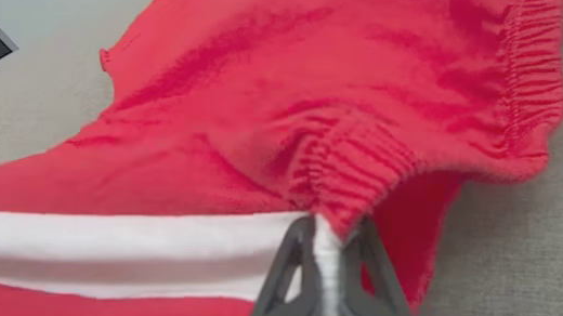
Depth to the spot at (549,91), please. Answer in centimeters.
The spot at (549,91) sits about 15.9 cm away.
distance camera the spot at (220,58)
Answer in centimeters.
28.0 cm.
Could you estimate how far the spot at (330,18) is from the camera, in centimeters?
The spot at (330,18) sits about 25.1 cm away.
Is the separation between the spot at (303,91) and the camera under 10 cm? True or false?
false
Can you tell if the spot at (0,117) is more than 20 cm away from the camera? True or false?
true
